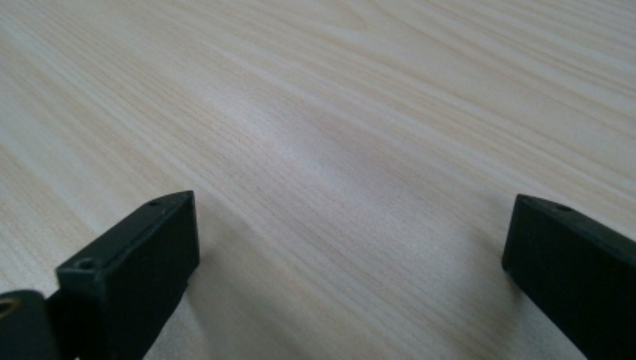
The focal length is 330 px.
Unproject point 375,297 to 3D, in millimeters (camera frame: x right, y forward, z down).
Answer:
(17, 95, 34)

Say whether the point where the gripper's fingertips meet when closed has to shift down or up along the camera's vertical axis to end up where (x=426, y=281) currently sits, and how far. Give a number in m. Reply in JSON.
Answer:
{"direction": "down", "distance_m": 0.024}

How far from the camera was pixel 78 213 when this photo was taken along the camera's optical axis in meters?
0.106

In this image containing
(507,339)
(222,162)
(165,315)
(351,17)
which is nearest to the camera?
(165,315)

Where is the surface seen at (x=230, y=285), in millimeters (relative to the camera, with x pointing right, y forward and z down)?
(-26, 97, 31)

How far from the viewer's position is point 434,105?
0.126 metres

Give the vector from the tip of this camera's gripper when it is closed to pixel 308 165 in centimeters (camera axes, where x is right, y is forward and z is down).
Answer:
(-1.2, 0.2, -1.1)

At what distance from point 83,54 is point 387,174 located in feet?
0.453

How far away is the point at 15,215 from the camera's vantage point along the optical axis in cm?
10.6

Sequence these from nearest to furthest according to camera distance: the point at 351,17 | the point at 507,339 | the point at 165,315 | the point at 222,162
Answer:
the point at 165,315, the point at 507,339, the point at 222,162, the point at 351,17

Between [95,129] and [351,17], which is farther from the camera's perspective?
[351,17]

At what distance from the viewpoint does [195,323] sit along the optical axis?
0.302 feet

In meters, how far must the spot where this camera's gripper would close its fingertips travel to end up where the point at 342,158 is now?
0.015

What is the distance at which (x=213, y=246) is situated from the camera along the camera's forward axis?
0.334 feet

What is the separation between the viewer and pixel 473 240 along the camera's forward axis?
10.2cm

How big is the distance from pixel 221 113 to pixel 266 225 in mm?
49

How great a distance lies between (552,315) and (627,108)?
0.337ft

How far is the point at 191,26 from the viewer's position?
147 millimetres

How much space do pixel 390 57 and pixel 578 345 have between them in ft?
0.373

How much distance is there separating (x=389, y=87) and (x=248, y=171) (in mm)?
65

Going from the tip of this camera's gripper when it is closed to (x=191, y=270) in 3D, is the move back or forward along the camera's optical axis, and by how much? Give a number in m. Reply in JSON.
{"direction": "back", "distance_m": 0.018}

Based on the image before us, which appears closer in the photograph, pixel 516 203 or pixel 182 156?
pixel 516 203

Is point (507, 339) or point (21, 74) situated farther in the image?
point (21, 74)

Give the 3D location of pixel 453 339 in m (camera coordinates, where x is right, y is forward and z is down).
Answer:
(0.038, 0.089, 0.044)

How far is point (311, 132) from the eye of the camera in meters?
0.121

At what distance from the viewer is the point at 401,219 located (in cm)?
10.5

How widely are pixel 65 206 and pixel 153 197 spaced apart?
2.9 centimetres
